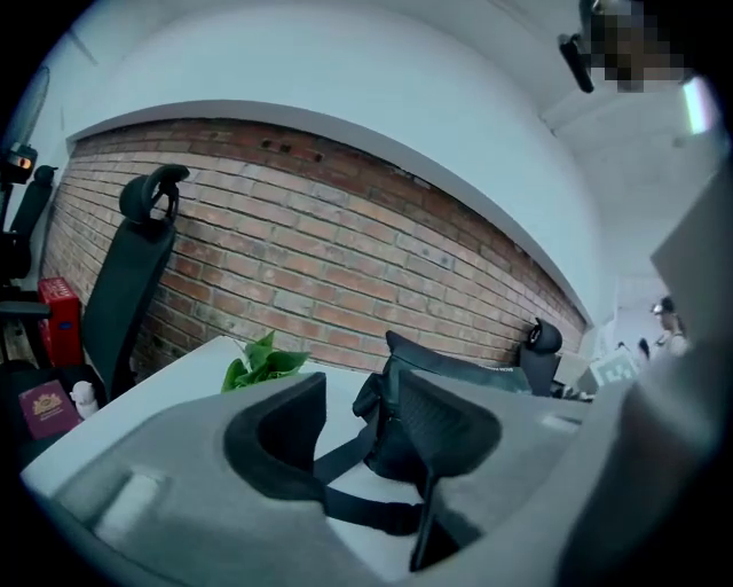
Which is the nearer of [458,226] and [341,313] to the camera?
[341,313]

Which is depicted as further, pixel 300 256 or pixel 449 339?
pixel 449 339

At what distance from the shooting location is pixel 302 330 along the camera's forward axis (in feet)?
1.592

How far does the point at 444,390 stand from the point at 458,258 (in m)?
0.632

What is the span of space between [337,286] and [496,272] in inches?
26.81

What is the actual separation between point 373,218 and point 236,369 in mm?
524

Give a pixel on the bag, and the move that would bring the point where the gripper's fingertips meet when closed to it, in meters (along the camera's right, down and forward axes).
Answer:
[464, 366], offset (0.162, 0.079, 0.150)

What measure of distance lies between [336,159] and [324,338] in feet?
1.874

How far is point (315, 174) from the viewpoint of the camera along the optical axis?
0.473m

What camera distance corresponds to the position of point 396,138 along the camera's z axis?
1.254 ft

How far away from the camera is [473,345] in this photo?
2.109 ft

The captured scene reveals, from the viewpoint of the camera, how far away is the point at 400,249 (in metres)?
0.545

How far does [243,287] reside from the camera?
0.439 metres

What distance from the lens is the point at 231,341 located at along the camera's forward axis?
42.4cm

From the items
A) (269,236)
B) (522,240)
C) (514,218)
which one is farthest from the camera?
(522,240)

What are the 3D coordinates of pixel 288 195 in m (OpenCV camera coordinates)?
(-0.232, -0.283, 0.458)

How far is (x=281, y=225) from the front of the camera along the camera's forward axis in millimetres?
458

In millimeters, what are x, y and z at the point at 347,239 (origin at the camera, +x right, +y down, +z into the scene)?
(-53, -152, 505)

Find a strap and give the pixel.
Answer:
(357, 513)
